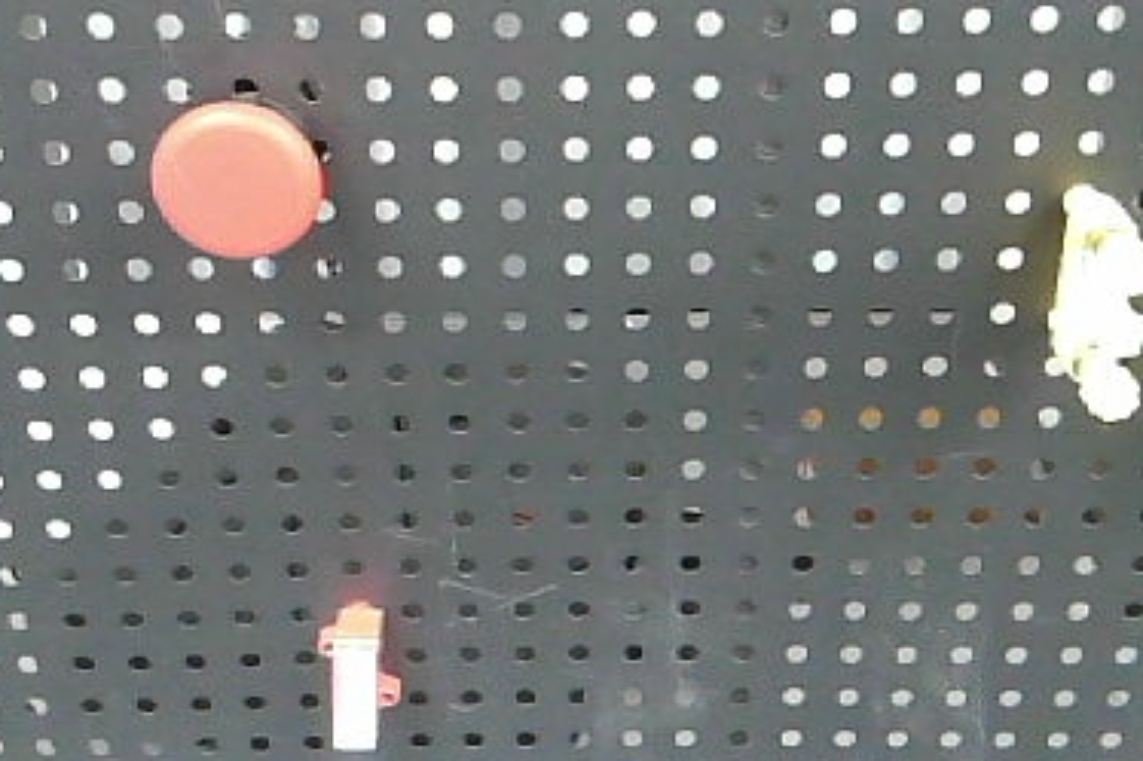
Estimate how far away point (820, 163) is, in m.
0.370
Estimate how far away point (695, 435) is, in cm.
40.6
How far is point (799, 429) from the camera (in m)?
0.406
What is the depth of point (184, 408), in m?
0.398
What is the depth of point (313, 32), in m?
0.352
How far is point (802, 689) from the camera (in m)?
0.442
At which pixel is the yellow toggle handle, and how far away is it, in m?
(1113, 261), 0.344 m
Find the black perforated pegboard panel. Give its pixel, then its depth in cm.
(701, 16), 35.3 cm
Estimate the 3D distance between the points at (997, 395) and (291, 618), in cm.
20.7
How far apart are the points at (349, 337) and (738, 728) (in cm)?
17.0
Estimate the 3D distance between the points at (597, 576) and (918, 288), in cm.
12.2
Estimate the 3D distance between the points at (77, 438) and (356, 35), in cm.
13.8
